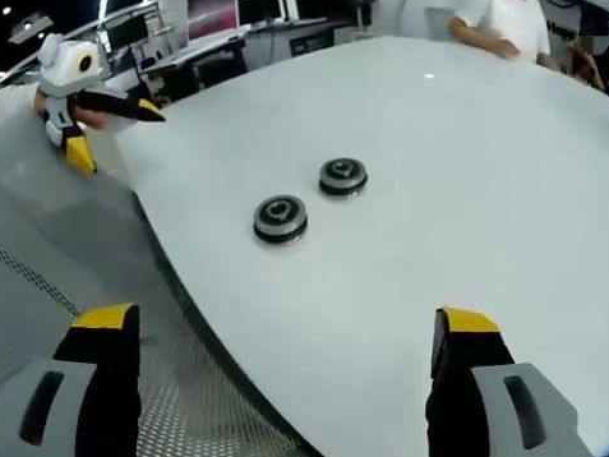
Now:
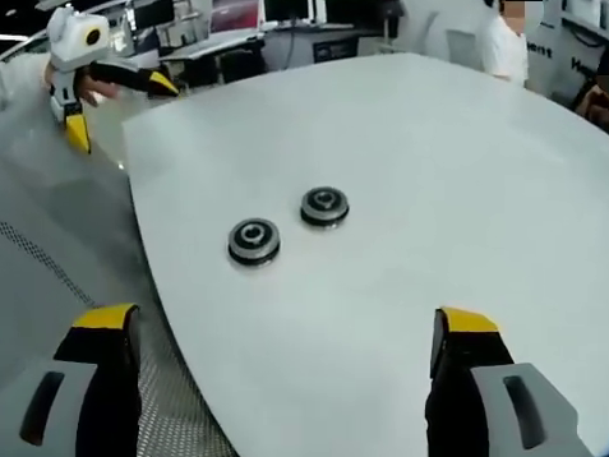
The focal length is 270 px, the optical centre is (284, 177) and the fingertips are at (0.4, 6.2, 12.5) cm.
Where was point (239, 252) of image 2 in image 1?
[266, 229]
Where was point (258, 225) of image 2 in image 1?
[283, 201]
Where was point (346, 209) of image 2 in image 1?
[365, 177]
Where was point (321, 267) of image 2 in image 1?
[351, 234]
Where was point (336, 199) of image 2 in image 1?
[354, 168]
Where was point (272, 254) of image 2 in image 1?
[301, 229]
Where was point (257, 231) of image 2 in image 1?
[283, 207]
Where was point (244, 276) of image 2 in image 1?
[274, 254]
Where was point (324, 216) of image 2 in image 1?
[344, 184]
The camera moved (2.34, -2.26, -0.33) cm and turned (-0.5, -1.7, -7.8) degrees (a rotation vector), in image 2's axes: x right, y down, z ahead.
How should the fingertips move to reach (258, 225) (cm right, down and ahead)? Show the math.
In image 1: (283, 201)
Lens distortion: small
Without the rotation = (283, 201) rotated by (0.5, 1.7, 7.8) degrees = (288, 199)
Shift in x = 288 − 258 = 30 px
Pixels from centre = 288 − 284 = 4 px
Depth = (focal length × move right − pixels from centre × move ahead) ÷ shift = (270 × 2.34 − 4 × (-0.33)) ÷ 30 = (631.8 − (-1.32)) ÷ 30 = 633.12 ÷ 30 = 21.1 cm
Right of the camera = (x − centre x) × depth ÷ focal length = (258 − 284) × 21.1 ÷ 270 = -2.0 cm
Down from the camera = (y − centre y) × depth ÷ focal length = (225 − 177) × 21.1 ÷ 270 = 3.8 cm
From the fingertips = (right, down, depth) − fingertips = (-2.0, 3.8, 21.1) − (0.4, 6.2, 12.5) = (-2.4, -2.4, 8.6) cm
Between the fingers? no
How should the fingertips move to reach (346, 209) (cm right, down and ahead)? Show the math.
In image 1: (365, 177)
Lens distortion: too large to triangulate
Estimated depth ≈ 23.5 cm
Right of the camera ≈ 5.6 cm
Down from the camera ≈ 2.9 cm
From the fingertips = (right, down, depth) − fingertips = (5.6, 2.9, 23.5) − (0.4, 6.2, 12.5) = (5.2, -3.3, 11.0) cm
Between the fingers? no
